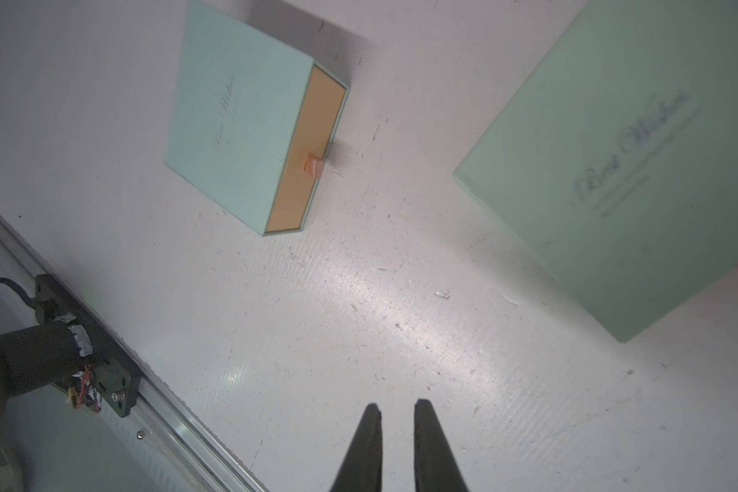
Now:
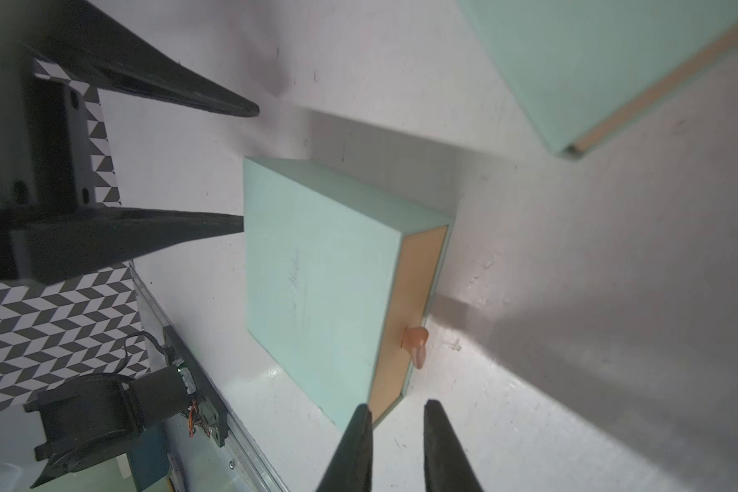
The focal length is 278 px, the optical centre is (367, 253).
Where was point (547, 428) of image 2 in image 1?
[486, 347]
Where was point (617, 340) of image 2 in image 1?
[534, 291]
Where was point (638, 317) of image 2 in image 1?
[546, 278]
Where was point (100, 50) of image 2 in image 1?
out of view
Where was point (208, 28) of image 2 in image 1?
out of view
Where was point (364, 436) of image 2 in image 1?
on the gripper
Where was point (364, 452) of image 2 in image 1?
on the gripper
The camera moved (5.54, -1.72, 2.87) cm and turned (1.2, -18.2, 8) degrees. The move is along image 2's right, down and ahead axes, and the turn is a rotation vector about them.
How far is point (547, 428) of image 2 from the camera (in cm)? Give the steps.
Same point in image 1: (486, 347)
Lens distortion: small, but non-square pixels can throw off triangulation
Estimated depth ≈ 9.5 cm
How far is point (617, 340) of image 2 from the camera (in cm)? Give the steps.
Same point in image 1: (534, 291)
Lens distortion: small
Corrected for the turn = (534, 291) rotated by (-1.2, 18.2, -8) degrees = (696, 271)
Shift in x = 696 - 617 = 79 px
Pixels from centre = 696 - 367 = 329 px
Depth = (focal length × move right - pixels from centre × move ahead) / shift = (278 × 5.54 - 329 × 2.87) / 79 = (1540.12 - 944.23) / 79 = 595.89 / 79 = 7.5 cm
